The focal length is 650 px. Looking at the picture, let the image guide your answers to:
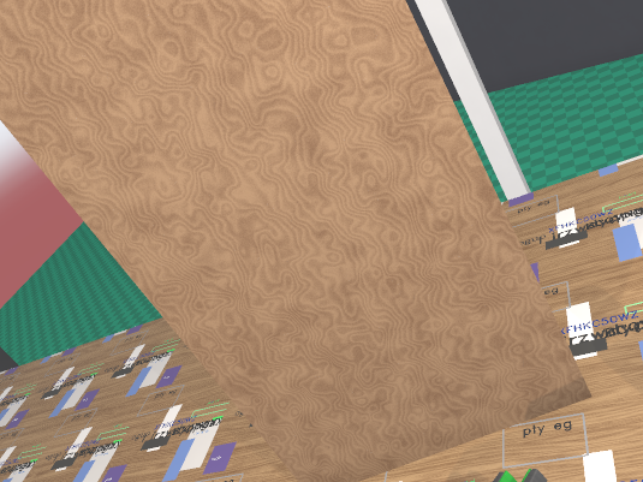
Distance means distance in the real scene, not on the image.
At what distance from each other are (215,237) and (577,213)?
0.511 m

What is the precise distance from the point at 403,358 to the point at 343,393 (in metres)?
0.067

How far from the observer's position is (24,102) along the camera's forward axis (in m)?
0.467

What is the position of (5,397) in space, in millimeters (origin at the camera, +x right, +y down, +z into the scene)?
(-648, 321, 1327)

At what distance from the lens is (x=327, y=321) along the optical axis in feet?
1.807

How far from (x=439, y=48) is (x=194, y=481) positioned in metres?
1.138

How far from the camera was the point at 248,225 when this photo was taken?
0.509 metres

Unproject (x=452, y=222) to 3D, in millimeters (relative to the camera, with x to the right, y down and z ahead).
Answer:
(102, -14, 502)

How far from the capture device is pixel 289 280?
53.2 cm

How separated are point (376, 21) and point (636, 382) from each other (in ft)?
1.276

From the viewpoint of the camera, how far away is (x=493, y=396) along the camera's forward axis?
585 millimetres

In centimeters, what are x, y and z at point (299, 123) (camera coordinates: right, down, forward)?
(-1.6, -8.5, 46.8)

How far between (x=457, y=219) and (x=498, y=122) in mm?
1206

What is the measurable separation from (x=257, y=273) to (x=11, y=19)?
0.825 feet

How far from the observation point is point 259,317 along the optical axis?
21.69 inches

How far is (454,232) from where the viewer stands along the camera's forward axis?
0.506 meters

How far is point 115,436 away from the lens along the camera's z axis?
96.4 centimetres

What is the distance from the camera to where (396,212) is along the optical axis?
499 millimetres
